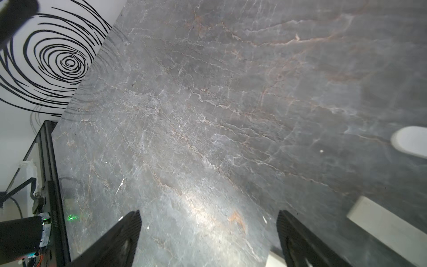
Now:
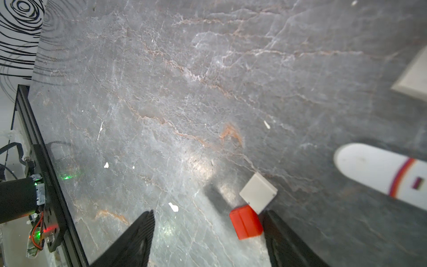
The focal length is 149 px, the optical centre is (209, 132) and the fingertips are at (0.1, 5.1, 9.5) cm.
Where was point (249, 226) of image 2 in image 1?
out of view
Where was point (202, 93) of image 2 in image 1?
[216, 179]
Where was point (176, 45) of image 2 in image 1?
[198, 136]
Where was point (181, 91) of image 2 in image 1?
[199, 173]
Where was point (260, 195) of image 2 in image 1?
out of view
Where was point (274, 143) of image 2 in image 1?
[269, 236]
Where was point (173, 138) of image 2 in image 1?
[188, 210]
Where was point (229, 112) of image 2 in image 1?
[236, 201]
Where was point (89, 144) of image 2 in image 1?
[107, 195]
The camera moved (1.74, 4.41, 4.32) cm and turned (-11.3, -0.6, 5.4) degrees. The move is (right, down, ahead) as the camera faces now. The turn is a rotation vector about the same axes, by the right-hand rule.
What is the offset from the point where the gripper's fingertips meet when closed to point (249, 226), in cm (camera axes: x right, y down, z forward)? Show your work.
Match in image 1: out of view, so can't triangulate
Depth by eye ~ 9.6 cm
Right of the camera ~ 2.6 cm
Down from the camera ~ 5.6 cm
Offset = (right, down, depth) - fingertips = (2.6, 5.6, 9.6) - (0.1, 5.1, 9.5) = (2.5, 0.5, 0.1) cm
If I closed now, would that point be between the fingertips? maybe
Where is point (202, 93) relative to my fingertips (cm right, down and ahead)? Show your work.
Match in image 1: (216, 179)
Lens distortion: small, but non-square pixels can throw off triangulation
Depth by eye ~ 12.2 cm
Right of the camera ~ -0.6 cm
Down from the camera ~ -3.0 cm
Offset = (right, down, depth) - fingertips = (-0.6, -3.0, 12.2) - (0.1, 5.1, 9.5) = (-0.7, -8.1, 2.7) cm
If I closed now, would that point be between the fingertips? no
